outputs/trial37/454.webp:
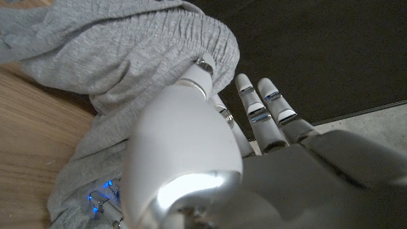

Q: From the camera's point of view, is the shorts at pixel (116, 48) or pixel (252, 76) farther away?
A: pixel (252, 76)
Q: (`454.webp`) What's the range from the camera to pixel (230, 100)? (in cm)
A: around 65.9 centimeters
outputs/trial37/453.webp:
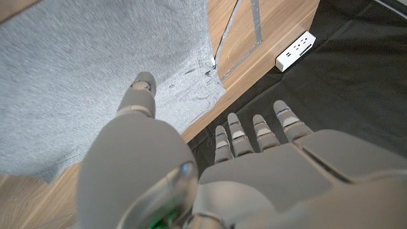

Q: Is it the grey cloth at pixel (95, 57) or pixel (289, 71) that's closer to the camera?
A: the grey cloth at pixel (95, 57)
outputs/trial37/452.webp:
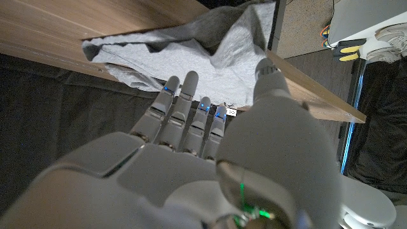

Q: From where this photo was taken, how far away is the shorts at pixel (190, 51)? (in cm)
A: around 17.6 centimeters
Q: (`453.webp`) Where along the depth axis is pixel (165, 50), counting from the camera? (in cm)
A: around 26.5 centimeters
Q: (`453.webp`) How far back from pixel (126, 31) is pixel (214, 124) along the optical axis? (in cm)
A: around 54.3 centimeters
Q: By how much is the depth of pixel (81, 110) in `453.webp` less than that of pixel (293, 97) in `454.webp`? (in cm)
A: 35.0 centimeters
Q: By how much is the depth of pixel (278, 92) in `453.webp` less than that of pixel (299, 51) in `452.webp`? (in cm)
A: 115.2 centimeters
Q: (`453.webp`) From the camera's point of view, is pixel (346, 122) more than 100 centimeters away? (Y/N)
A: N
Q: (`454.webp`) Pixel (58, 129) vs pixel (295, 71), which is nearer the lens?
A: pixel (58, 129)
